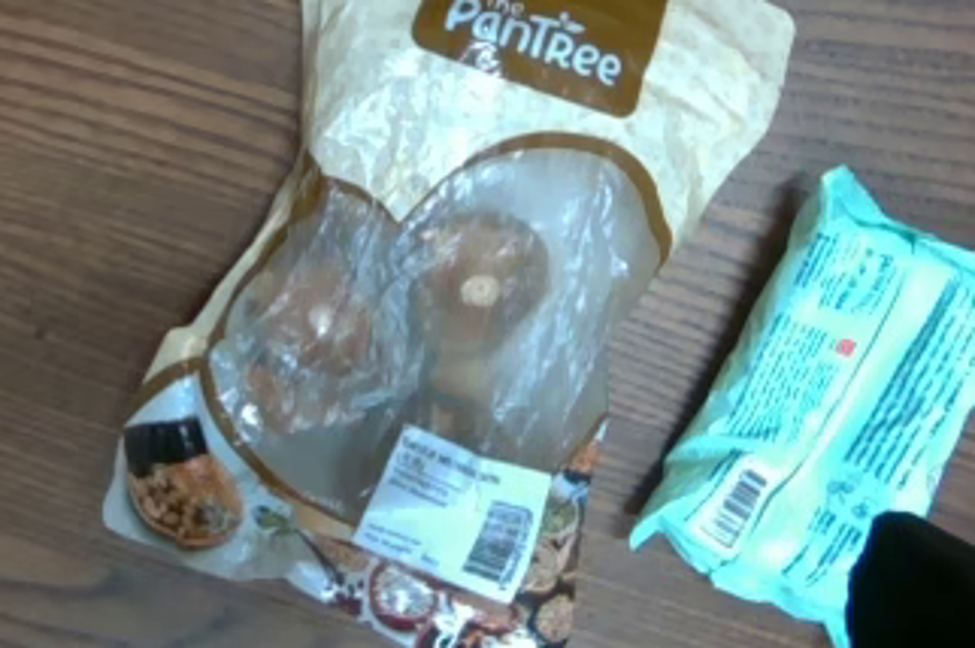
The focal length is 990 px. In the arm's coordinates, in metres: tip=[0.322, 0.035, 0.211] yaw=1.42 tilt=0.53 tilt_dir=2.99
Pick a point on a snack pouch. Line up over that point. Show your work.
Snack pouch: pixel (358, 452)
Going straight down, the gripper lands at: (371, 376)
Offset right in the picture ~ -0.003 m
Offset up in the picture ~ -0.022 m
Picture right, in the arm's axes = (cos(yaw), sin(yaw)) = (cos(1.42), sin(1.42)) = (0.150, 0.989)
Picture up, in the arm's axes = (-sin(yaw), cos(yaw)) = (-0.989, 0.150)
Move = offset right * picture right + offset up * picture up = -0.003 * (0.150, 0.989) + (-0.022) * (-0.989, 0.150) = (0.021, -0.006) m
Goal = tip + move = (0.322, 0.035) + (0.021, -0.006) = (0.343, 0.029) m
Distance to move = sqrt(0.021**2 + (-0.006)**2) = 0.022 m
Already lined up (within 0.02 m)? 0.022 >= 0.02, so no
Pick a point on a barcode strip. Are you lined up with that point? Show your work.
Barcode strip: pixel (495, 558)
Going straight down, the gripper lands at: (371, 376)
Offset right in the picture ~ 0.035 m
Offset up in the picture ~ -0.051 m
Picture right, in the arm's axes = (cos(yaw), sin(yaw)) = (cos(1.42), sin(1.42)) = (0.150, 0.989)
Picture up, in the arm's axes = (-sin(yaw), cos(yaw)) = (-0.989, 0.150)
Move = offset right * picture right + offset up * picture up = 0.035 * (0.150, 0.989) + (-0.051) * (-0.989, 0.150) = (0.056, 0.027) m
Goal = tip + move = (0.322, 0.035) + (0.056, 0.027) = (0.378, 0.062) m
Distance to move = sqrt(0.056**2 + 0.027**2) = 0.062 m
Lined up (within 0.02 m)? 0.062 >= 0.02, so no
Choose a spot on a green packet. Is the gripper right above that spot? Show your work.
Green packet: pixel (897, 322)
Going straight down, the gripper lands at: (371, 376)
Offset right in the picture ~ 0.152 m
Offset up in the picture ~ 0.015 m
Picture right, in the arm's axes = (cos(yaw), sin(yaw)) = (cos(1.42), sin(1.42)) = (0.150, 0.989)
Picture up, in the arm's axes = (-sin(yaw), cos(yaw)) = (-0.989, 0.150)
Move = offset right * picture right + offset up * picture up = 0.152 * (0.150, 0.989) + 0.015 * (-0.989, 0.150) = (0.008, 0.153) m
Goal = tip + move = (0.322, 0.035) + (0.008, 0.153) = (0.330, 0.188) m
Distance to move = sqrt(0.008**2 + 0.153**2) = 0.153 m
Lined up (within 0.02 m)? 0.153 >= 0.02, so no
